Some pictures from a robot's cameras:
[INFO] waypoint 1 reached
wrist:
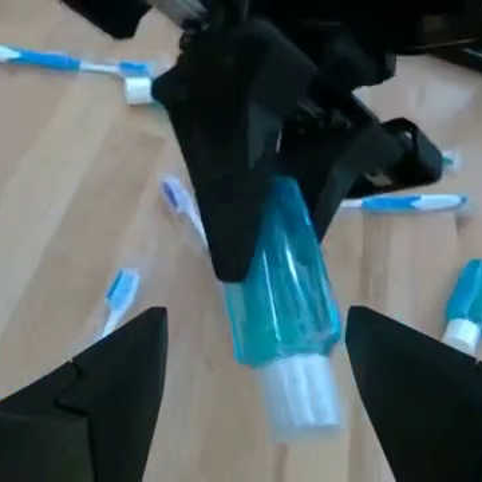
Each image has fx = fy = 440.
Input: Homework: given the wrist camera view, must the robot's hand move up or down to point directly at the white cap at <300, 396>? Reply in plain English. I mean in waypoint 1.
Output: Nudge it down.
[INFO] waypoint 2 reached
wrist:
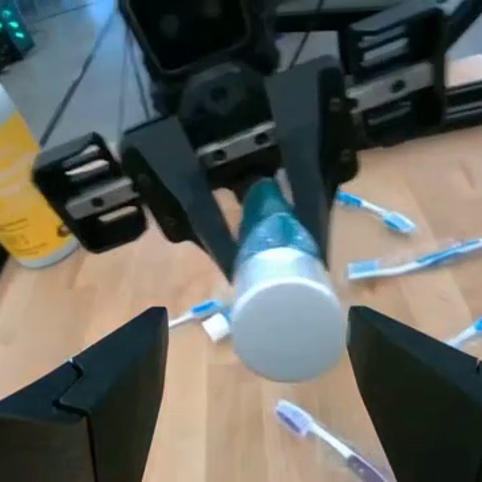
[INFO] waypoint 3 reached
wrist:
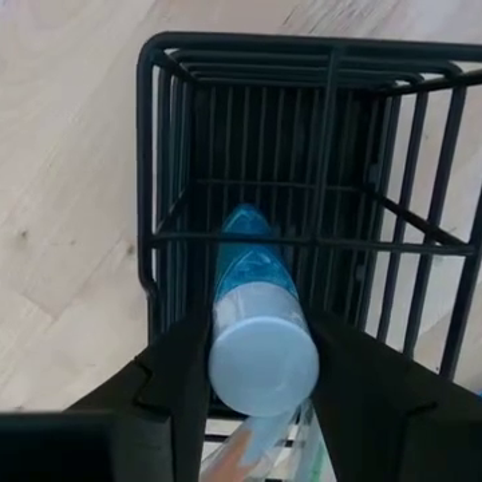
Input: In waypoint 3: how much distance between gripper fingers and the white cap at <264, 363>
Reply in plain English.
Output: About 0.027 metres.
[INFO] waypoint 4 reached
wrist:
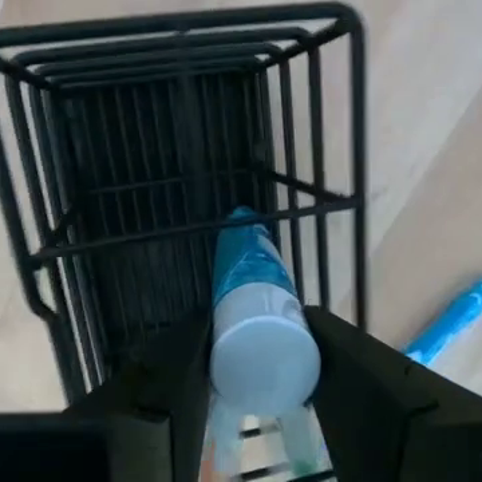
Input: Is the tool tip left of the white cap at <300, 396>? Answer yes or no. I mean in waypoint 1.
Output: yes
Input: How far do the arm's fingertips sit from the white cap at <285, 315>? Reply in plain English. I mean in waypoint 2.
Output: Something like 0.028 metres.
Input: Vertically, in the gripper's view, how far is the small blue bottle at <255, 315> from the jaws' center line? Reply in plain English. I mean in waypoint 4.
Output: Just 0.014 metres up.
